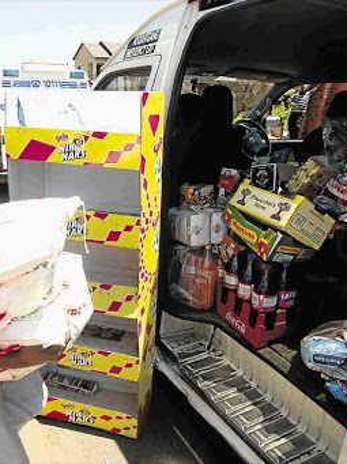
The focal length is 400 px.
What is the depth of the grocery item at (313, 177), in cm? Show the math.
Endpoints: (326, 156), (293, 194)
Actual size ≈ 31.8 cm
Size in pixels = √((326 - 293)² + (194 - 156)²) = 50 px
Depth = focal length · actual size / size in pixels = 400 · 31.8 / 50 = 254.4 cm
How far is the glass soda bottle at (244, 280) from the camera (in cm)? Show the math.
Endpoints: (246, 254), (239, 314)
Actual size ≈ 36.0 cm
Size in pixels = √((246 - 239)² + (314 - 254)²) = 60 px
Depth = focal length · actual size / size in pixels = 400 · 36.0 / 60 = 240.0 cm
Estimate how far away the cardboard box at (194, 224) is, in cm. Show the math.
Endpoints: (171, 227), (226, 227)
Actual size ≈ 36.8 cm
Size in pixels = 226 - 171 = 55 px
Depth = focal length · actual size / size in pixels = 400 · 36.8 / 55 = 267.6 cm
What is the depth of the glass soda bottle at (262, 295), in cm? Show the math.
Endpoints: (270, 263), (267, 329)
Actual size ≈ 37.7 cm
Size in pixels = √((270 - 267)² + (329 - 263)²) = 66 px
Depth = focal length · actual size / size in pixels = 400 · 37.7 / 66 = 228.5 cm
